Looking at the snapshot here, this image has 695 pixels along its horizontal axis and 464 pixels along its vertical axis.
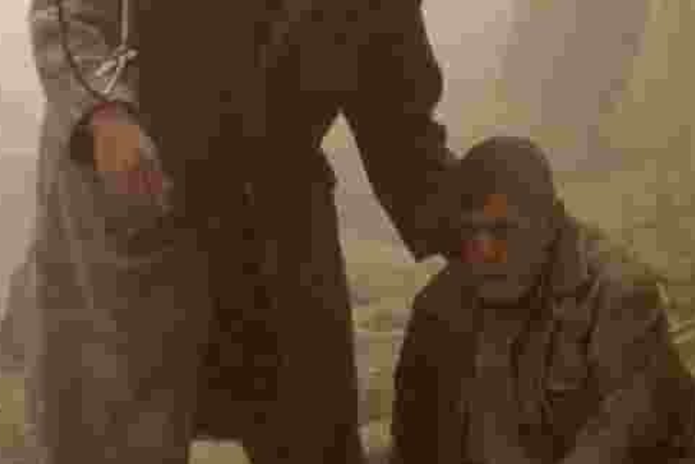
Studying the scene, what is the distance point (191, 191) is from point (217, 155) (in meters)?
0.11

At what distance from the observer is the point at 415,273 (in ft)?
26.6

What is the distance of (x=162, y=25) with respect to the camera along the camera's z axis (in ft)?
18.6

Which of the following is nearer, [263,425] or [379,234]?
[263,425]

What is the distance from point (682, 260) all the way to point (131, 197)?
10.8 ft

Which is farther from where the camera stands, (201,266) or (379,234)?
(379,234)

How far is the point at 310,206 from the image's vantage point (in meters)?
5.92

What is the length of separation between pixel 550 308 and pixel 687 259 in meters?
2.75

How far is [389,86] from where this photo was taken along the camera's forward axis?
588 centimetres

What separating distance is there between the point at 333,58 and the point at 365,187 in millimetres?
2597

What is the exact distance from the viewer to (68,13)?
5507 millimetres

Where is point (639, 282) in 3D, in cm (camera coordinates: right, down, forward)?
(69, 12, 545)

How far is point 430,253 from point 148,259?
0.71 m

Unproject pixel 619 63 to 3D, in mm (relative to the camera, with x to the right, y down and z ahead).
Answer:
(1072, -662, 9031)

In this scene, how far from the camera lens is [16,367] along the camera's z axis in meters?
7.91

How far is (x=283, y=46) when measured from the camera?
575 centimetres

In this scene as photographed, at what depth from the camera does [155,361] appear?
18.3ft

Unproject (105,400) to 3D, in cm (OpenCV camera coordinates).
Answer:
(-58, 40, 557)

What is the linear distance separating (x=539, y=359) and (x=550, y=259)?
0.80 feet

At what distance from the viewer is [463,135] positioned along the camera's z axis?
824 centimetres

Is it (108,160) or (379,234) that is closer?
(108,160)
